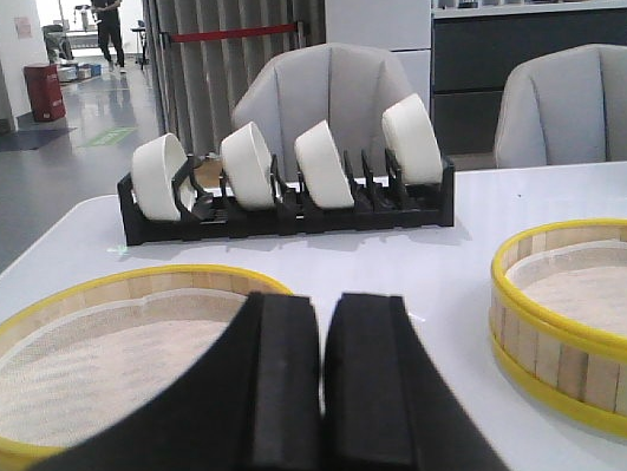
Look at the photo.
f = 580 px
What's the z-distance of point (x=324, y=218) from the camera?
approx. 709 millimetres

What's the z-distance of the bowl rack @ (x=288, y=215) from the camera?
approx. 711 millimetres

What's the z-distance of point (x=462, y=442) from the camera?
approx. 77 millimetres

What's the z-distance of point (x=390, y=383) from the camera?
approx. 87 millimetres

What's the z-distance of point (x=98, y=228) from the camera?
approx. 779 millimetres

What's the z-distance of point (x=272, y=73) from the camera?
approx. 1523 millimetres

